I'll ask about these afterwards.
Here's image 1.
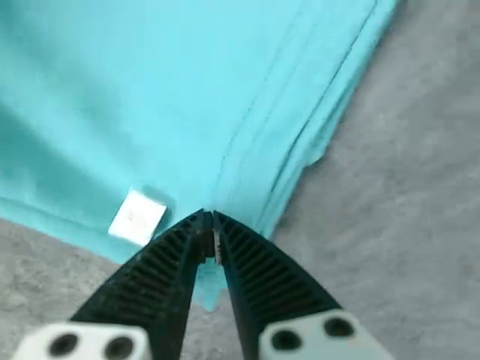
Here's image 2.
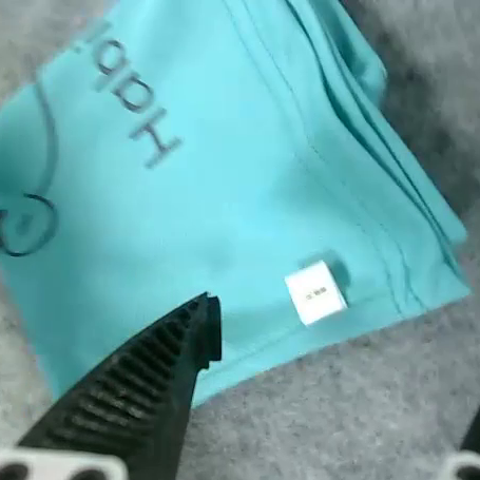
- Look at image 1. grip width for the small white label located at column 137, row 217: 1.8 centimetres.
